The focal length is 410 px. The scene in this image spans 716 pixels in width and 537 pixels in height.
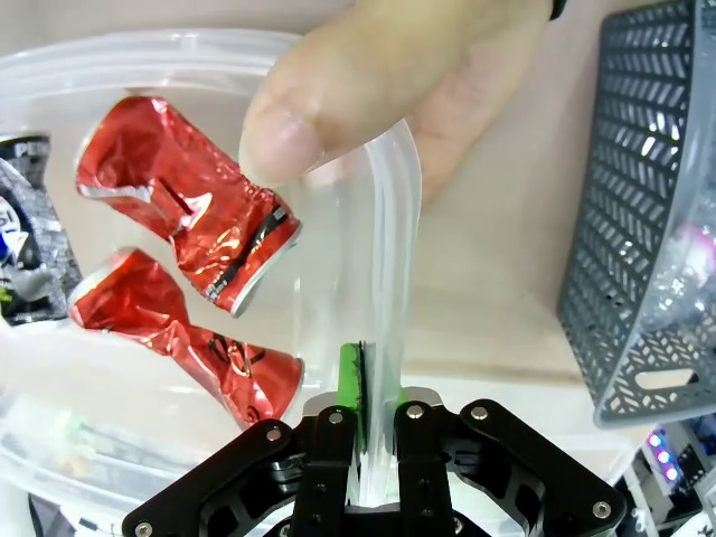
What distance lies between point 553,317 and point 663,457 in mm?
1920

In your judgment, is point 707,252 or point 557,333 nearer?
point 707,252

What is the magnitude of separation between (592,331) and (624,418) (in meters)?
0.075

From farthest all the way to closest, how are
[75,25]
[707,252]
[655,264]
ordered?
[707,252], [75,25], [655,264]

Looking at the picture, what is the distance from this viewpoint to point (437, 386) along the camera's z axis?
1.289 ft

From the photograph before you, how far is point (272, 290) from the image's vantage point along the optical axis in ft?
1.028

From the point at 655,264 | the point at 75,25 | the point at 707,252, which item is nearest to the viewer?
the point at 655,264

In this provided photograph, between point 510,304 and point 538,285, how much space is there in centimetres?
3.0

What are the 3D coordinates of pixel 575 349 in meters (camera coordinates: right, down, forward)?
(0.179, 0.059, 0.300)

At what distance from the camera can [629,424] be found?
25.0 cm

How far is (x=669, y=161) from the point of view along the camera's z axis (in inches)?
6.73

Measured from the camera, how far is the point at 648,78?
0.181 meters

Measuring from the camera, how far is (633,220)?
0.708ft

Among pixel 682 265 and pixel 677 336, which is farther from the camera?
pixel 677 336

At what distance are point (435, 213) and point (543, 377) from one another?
21.8 cm

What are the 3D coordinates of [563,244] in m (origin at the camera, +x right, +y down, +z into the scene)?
(0.173, -0.028, 0.313)

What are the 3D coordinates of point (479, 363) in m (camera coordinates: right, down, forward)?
(0.117, 0.082, 0.377)

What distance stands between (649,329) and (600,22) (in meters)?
0.286

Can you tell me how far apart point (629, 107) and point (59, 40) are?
0.441 metres

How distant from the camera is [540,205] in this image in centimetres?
29.8

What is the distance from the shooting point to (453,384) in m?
0.391

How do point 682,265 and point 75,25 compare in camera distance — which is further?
point 682,265

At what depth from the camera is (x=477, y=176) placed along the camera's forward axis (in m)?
0.291
